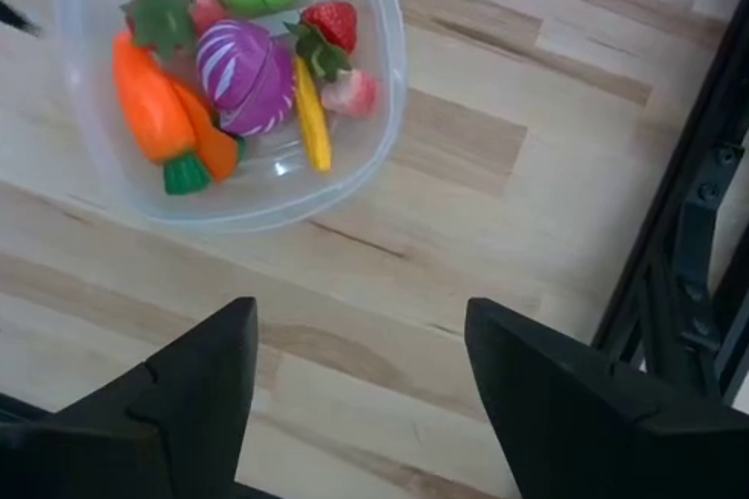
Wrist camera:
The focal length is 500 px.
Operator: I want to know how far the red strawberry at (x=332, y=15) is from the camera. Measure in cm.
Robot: 25.4 centimetres from the camera.
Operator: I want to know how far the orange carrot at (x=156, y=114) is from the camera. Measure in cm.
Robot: 25.9 centimetres from the camera.
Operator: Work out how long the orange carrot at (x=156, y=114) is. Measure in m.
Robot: 0.068 metres, roughly.
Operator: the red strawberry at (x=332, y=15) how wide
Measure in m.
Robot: Around 0.027 metres, I'd say.
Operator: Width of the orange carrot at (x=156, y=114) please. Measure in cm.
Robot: Maybe 2.9 centimetres.
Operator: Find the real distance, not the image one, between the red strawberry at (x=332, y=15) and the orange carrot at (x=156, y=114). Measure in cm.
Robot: I'd say 10.5 centimetres.
